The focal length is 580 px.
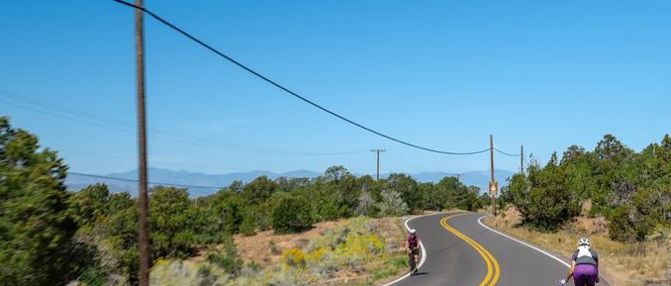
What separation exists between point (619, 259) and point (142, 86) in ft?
70.4

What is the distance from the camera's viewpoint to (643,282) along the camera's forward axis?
17.3 metres

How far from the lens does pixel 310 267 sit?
2586 cm

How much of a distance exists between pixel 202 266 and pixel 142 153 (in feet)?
21.4

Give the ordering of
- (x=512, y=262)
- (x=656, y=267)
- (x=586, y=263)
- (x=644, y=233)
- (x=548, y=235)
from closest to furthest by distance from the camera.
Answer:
(x=586, y=263) → (x=656, y=267) → (x=512, y=262) → (x=644, y=233) → (x=548, y=235)

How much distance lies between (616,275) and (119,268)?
702 inches

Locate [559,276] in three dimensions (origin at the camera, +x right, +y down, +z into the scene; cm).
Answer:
(823, 488, 2024)

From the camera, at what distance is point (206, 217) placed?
136 ft

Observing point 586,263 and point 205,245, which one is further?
point 205,245

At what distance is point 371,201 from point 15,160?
62.5 metres

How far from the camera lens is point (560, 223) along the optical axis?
5134 cm

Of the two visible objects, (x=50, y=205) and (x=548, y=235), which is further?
(x=548, y=235)

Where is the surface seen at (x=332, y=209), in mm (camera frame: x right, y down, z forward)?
(-229, 7599, 65878)

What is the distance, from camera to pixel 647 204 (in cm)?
4163

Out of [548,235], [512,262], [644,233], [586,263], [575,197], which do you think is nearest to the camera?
[586,263]

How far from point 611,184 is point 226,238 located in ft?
128

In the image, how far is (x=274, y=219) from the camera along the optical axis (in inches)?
2139

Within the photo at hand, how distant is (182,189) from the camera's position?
41084mm

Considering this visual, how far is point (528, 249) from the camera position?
3231 centimetres

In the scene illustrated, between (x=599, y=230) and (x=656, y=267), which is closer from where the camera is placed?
(x=656, y=267)

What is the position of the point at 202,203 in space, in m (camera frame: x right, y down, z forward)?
(-15.65, 7.29, 70.43)

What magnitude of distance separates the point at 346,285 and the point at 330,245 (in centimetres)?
1652

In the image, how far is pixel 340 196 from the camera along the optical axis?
248 ft
